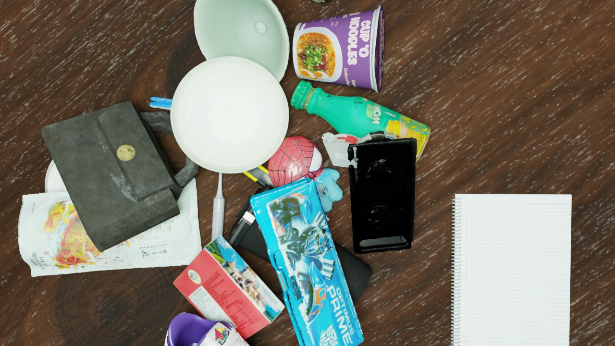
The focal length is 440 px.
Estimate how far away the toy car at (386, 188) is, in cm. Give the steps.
Edge pixels: (381, 136), (381, 251)
Actual size ≈ 16.9 cm
Size in the image = 251 - 136 = 115 px
Depth = focal length × actual size / size in the image = 440 × 16.9 / 115 = 64.7 cm
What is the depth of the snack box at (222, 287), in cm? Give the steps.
Edge pixels: (196, 256), (261, 329)
Actual size ≈ 15.0 cm
Size in the image = √((261 - 196)² + (329 - 256)²) = 98 px
Depth = focal length × actual size / size in the image = 440 × 15.0 / 98 = 67.3 cm
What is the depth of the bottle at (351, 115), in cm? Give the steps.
Edge pixels: (292, 94), (426, 142)
Actual size ≈ 21.7 cm
Size in the image = √((426 - 292)² + (142 - 94)²) = 142 px
Depth = focal length × actual size / size in the image = 440 × 21.7 / 142 = 67.2 cm
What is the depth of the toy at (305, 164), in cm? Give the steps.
Edge pixels: (276, 151), (340, 199)
Actual size ≈ 12.5 cm
Size in the image = √((340 - 276)² + (199 - 151)²) = 80 px
Depth = focal length × actual size / size in the image = 440 × 12.5 / 80 = 68.8 cm
